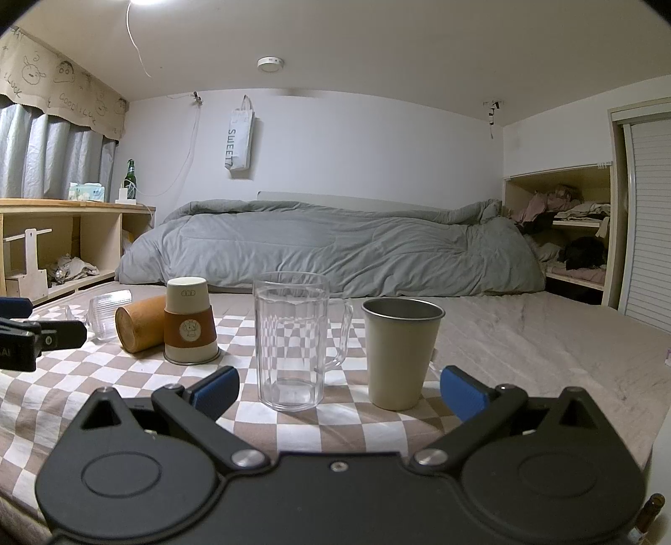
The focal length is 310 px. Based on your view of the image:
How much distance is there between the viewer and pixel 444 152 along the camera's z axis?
4.915ft

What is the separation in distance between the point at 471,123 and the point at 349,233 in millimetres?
1014

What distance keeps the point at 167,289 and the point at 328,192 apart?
48.24 inches

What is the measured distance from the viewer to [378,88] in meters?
1.299

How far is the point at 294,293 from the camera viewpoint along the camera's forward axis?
0.276 meters

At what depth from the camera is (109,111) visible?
1.053 meters

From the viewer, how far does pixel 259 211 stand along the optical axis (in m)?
1.354

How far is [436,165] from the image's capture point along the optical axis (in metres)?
1.507

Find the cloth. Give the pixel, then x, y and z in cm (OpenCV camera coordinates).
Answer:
(126, 386), at (-24.1, 10.6, 27.5)

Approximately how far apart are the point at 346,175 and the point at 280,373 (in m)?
1.348

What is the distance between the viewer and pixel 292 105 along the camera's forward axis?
53.09 inches

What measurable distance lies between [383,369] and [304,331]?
0.268 ft

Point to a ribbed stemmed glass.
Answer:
(107, 315)

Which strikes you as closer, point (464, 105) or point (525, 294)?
point (525, 294)

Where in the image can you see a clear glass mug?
(294, 340)

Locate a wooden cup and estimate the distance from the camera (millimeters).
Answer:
[139,323], 345 millimeters

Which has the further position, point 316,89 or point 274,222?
point 316,89

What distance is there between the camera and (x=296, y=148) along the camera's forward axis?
140.2 cm

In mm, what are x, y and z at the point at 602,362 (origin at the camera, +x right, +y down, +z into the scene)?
(578, 161, 505)

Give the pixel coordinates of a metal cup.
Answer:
[399, 352]

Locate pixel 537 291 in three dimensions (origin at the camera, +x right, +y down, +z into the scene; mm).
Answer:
(888, 3, 1237)

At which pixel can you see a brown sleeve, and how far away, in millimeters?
(191, 321), 354 millimeters

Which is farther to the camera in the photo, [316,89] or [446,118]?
[446,118]
